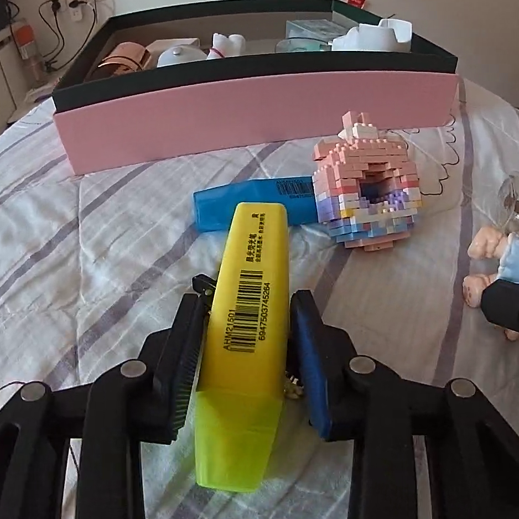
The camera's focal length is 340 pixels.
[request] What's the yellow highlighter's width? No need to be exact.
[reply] 1 inch
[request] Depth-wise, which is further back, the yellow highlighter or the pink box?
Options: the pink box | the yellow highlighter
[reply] the pink box
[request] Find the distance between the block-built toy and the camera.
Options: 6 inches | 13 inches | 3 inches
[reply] 6 inches
